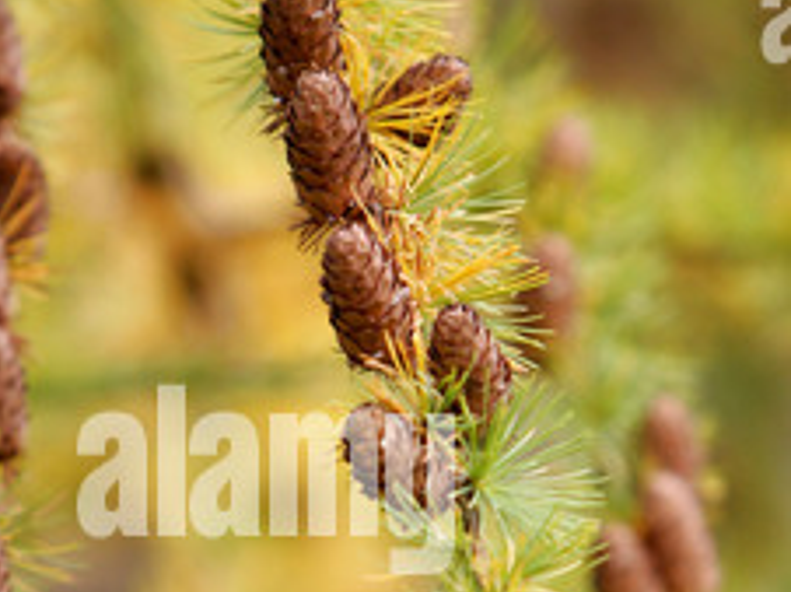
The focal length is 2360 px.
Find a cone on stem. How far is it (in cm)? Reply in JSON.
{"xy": [369, 299], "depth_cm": 39.1}
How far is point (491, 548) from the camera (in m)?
0.405
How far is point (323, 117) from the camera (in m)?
0.391
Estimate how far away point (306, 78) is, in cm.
39.1
